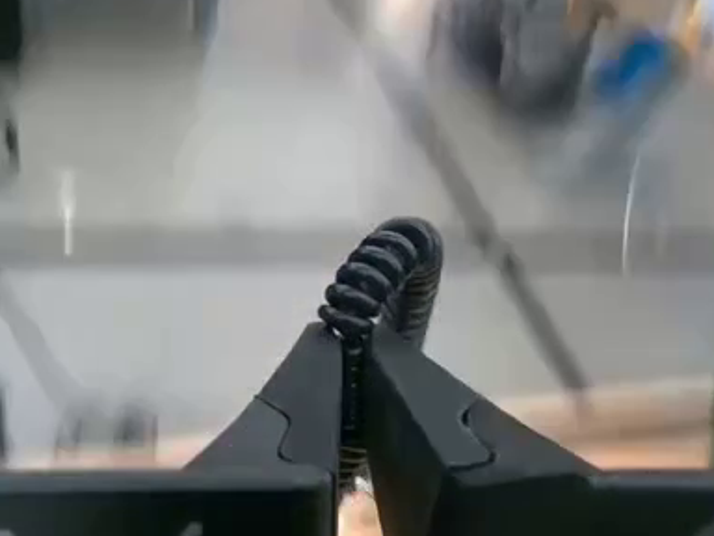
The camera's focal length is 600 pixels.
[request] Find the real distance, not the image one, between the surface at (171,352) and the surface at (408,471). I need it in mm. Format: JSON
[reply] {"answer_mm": 1555}
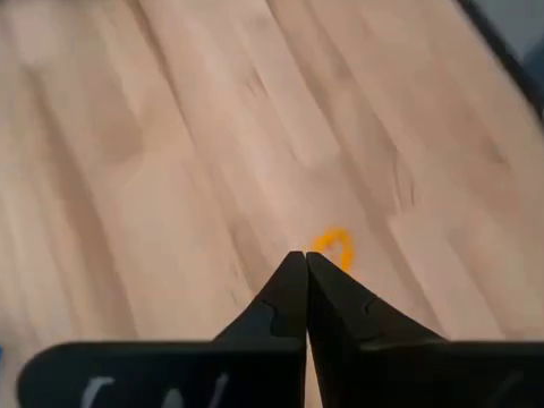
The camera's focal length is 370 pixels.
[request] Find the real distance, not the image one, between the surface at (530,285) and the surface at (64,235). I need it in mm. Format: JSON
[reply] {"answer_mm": 449}
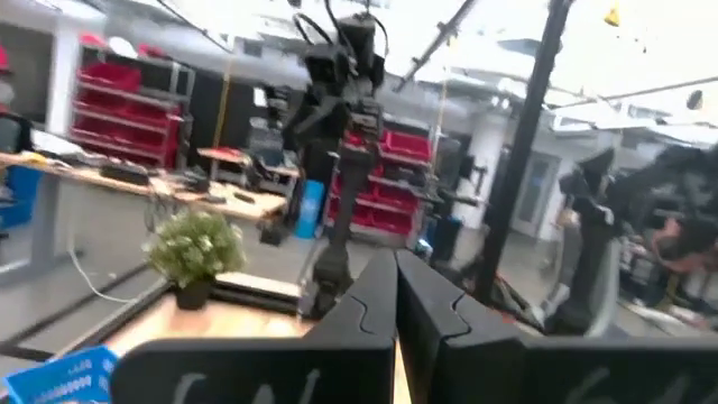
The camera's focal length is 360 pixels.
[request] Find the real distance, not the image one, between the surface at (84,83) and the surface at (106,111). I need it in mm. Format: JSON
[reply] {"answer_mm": 434}
